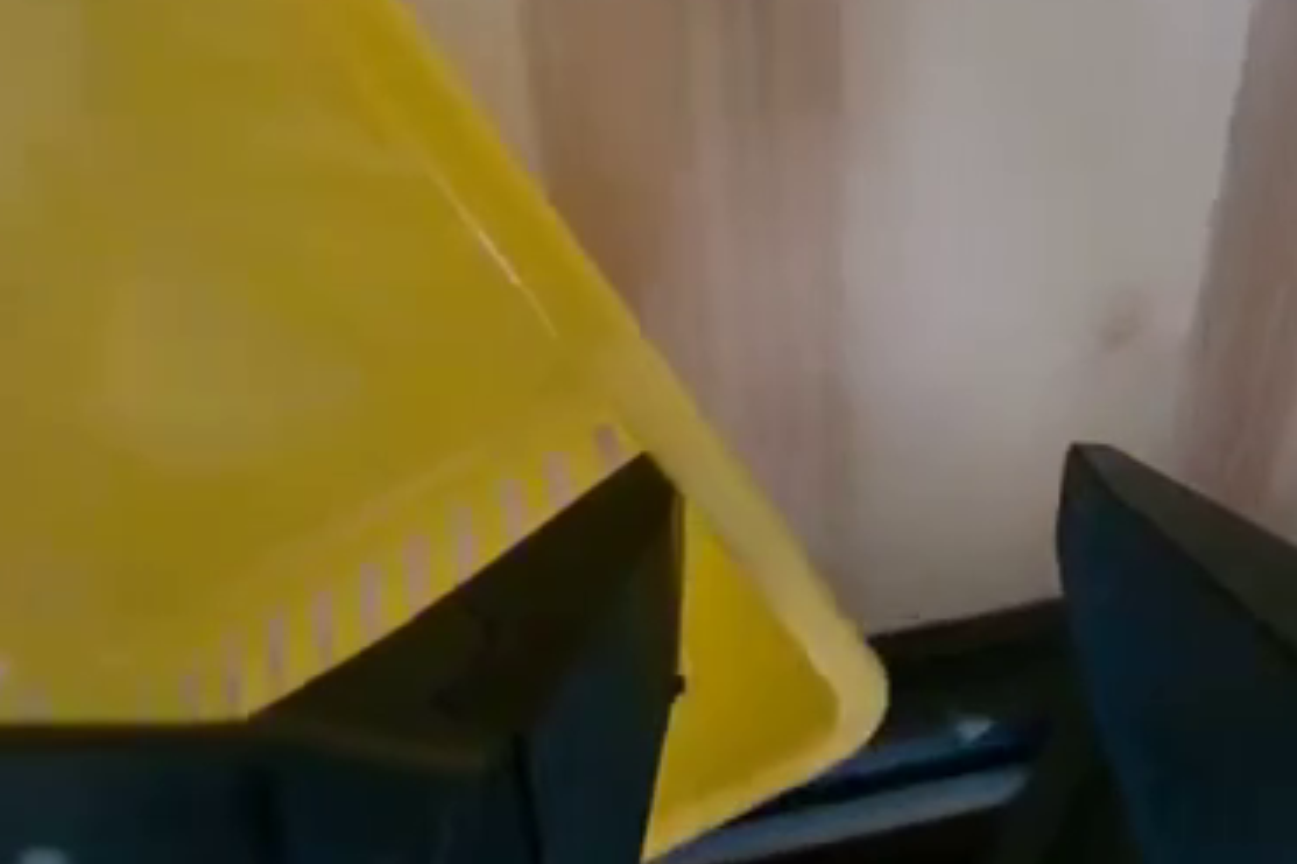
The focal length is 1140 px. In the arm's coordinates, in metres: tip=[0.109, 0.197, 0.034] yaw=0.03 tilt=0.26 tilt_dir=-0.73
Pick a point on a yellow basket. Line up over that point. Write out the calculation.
Yellow basket: at (141, 351)
Spot straight below the gripper: (778, 268)
Error right in the image: about -0.076 m
Error up in the image: about 0.000 m
Image right, in the arm's axes = (cos(yaw), sin(yaw)) = (cos(0.03), sin(0.03)) = (1.000, 0.030)
Image up, in the arm's axes = (-sin(yaw), cos(yaw)) = (-0.030, 1.000)
Move = error right * image right + error up * image up = -0.076 * (1.000, 0.030) + 0.000 * (-0.030, 1.000) = (-0.076, -0.002) m
Goal = tip + move = (0.109, 0.197) + (-0.076, -0.002) = (0.033, 0.195) m
Distance to move = sqrt((-0.076)^2 + (-0.002)^2) = 0.076 m
Lined up before moving (within 0.02 m)? 0.076 >= 0.02, so no
